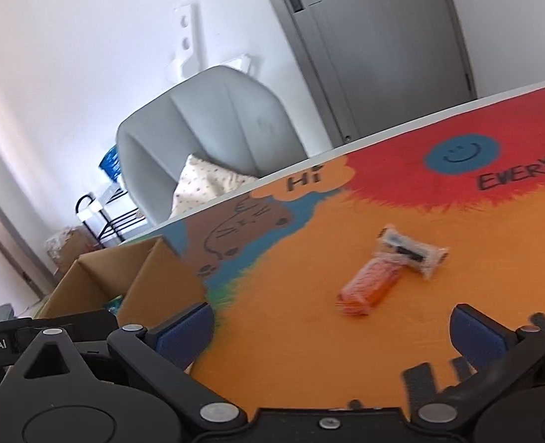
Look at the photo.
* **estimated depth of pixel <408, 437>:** 4.9 cm
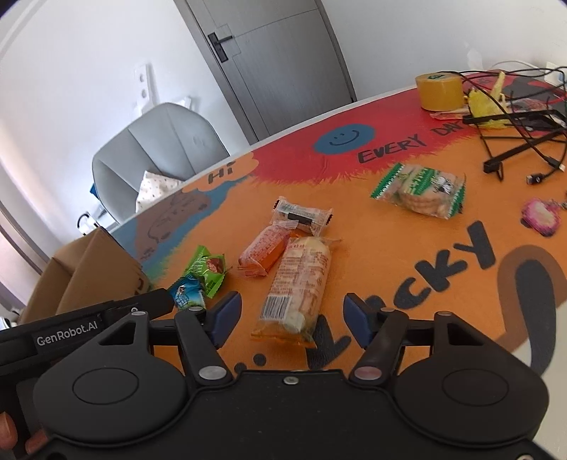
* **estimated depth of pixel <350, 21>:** 114.2 cm
